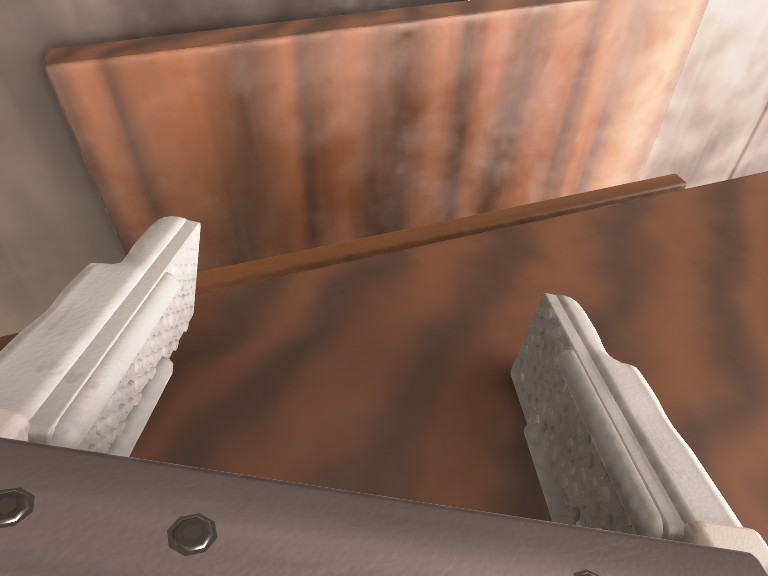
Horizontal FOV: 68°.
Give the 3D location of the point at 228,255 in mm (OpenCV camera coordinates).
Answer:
(-121, -25, 439)

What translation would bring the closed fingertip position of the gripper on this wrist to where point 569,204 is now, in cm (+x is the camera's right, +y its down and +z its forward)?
(11.0, -5.2, 16.9)

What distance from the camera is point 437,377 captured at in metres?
0.17

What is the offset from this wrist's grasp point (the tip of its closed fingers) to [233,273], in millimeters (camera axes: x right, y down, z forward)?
(-70, -11, 129)

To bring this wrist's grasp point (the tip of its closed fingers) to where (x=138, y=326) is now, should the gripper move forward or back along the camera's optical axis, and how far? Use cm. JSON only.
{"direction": "back", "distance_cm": 5.3}

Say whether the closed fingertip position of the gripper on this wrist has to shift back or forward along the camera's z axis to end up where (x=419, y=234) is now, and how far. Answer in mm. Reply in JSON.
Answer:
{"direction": "forward", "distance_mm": 150}

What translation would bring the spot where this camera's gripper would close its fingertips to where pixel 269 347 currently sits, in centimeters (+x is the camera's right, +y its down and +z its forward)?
(-3.0, 1.4, 2.0)

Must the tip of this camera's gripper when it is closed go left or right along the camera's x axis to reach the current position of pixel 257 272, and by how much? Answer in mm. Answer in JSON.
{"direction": "left", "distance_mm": 59}

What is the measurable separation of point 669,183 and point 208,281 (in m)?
0.27

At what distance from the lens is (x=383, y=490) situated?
0.463 feet

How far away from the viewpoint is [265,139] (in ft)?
1.25

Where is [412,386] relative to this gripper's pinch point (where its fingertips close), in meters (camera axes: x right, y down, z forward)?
(0.013, 0.024, 0.010)

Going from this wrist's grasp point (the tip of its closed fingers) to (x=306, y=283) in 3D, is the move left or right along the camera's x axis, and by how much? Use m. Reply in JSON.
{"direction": "left", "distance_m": 0.022}

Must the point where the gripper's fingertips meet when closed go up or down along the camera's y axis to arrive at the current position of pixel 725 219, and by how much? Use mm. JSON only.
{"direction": "up", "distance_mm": 30}

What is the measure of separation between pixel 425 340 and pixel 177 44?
0.26 meters

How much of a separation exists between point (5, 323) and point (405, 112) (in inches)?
14.34

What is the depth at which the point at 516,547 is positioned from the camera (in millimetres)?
64

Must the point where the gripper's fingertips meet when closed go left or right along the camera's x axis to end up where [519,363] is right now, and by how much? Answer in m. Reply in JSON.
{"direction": "right", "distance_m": 0.042}

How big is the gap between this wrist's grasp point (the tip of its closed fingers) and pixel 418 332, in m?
0.03

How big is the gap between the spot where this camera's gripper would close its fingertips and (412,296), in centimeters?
3.8
